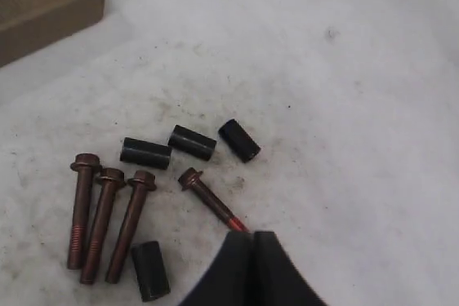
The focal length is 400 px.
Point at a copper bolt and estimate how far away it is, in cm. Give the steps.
Location: (109, 179)
Edges: (93, 282), (113, 168)
Apparent size = √((113 - 93)² + (282 - 168)²) = 116 px
Real size ≈ 7.3 cm
Distance = focal length × real size / apparent size = 400 × 7.3 / 116 = 25.2 cm
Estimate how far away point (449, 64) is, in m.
0.465
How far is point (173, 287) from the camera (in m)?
0.264
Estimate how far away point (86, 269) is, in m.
0.247
